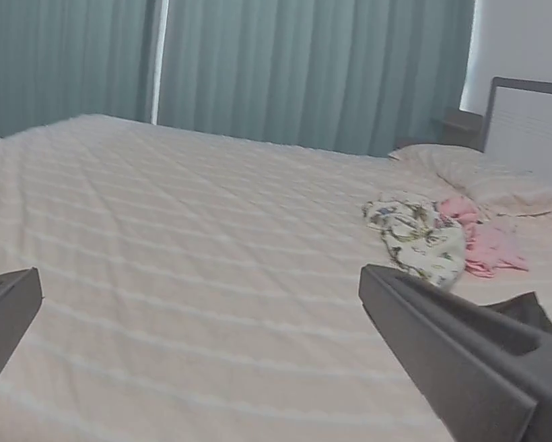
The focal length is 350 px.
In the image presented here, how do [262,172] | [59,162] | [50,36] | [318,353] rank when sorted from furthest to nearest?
[50,36] → [262,172] → [59,162] → [318,353]

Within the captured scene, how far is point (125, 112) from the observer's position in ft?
6.016

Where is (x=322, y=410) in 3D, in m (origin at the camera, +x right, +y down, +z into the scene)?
(0.061, 0.229, 0.425)

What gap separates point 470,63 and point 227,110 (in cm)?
143.5

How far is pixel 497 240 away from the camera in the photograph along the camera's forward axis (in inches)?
33.16

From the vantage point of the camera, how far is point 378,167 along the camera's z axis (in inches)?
58.11

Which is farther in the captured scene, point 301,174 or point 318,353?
point 301,174

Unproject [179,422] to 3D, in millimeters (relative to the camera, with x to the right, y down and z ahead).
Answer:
(-92, 224, 367)

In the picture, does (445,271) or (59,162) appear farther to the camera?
(59,162)

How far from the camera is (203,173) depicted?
42.79 inches

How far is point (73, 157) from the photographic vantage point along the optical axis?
96.8 cm

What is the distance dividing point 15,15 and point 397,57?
2.370 m

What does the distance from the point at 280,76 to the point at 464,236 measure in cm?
136.9

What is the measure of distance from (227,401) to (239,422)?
31 millimetres

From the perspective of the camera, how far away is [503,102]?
1492 millimetres

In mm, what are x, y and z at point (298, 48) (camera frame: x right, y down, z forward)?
(150, -905, 1734)

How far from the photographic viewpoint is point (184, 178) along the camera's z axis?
1.008 meters

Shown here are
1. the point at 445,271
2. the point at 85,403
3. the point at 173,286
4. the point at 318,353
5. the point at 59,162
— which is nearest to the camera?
the point at 85,403

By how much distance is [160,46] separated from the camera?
167.5 cm

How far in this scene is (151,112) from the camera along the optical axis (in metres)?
1.845

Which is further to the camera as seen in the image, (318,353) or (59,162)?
(59,162)

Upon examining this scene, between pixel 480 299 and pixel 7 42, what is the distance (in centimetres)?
259.2

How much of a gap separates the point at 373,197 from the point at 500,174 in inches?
20.64
